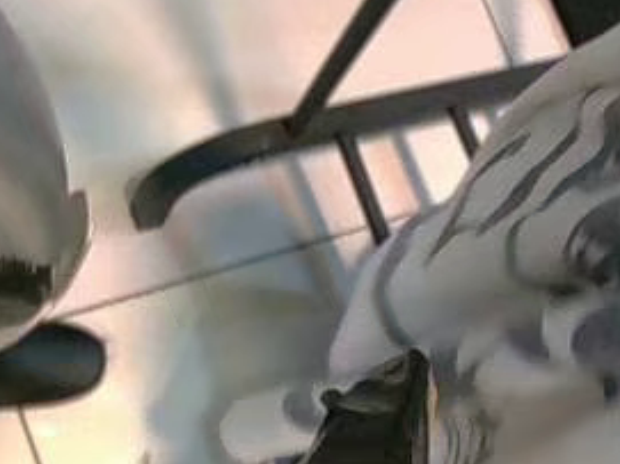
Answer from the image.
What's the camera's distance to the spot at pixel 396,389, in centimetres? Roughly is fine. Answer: About 9 centimeters
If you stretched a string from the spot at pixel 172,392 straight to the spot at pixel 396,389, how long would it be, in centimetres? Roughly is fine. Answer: About 72 centimeters
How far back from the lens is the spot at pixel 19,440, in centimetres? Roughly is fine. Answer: About 74 centimeters
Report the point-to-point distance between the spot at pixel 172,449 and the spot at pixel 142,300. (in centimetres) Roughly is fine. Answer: About 13 centimeters
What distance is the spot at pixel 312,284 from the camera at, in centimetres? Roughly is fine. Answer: About 85 centimeters
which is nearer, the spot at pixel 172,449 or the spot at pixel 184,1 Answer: The spot at pixel 172,449
